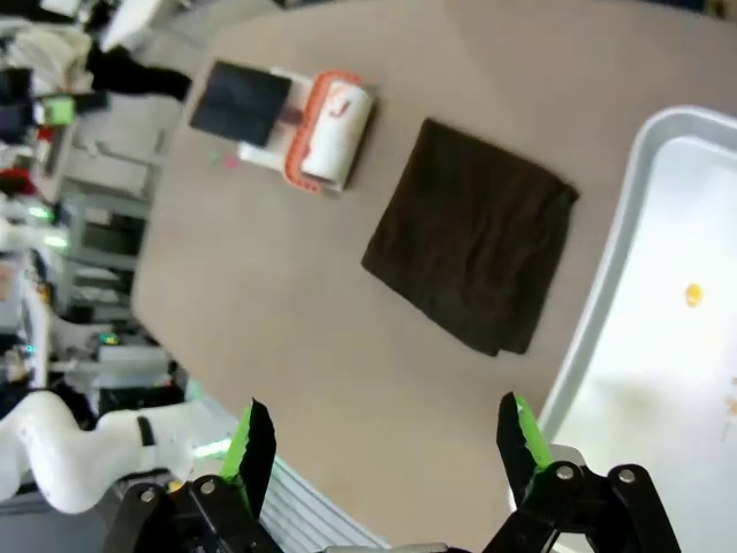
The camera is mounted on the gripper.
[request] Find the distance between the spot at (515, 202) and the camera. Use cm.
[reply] 33 centimeters.
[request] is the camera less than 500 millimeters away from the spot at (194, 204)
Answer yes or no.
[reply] No.
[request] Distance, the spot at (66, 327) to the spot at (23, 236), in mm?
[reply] 596 millimeters.
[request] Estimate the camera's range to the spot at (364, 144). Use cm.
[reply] 44 centimeters.
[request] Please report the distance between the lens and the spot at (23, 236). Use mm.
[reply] 1535 millimeters.
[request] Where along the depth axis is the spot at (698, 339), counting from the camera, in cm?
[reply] 24 centimeters.
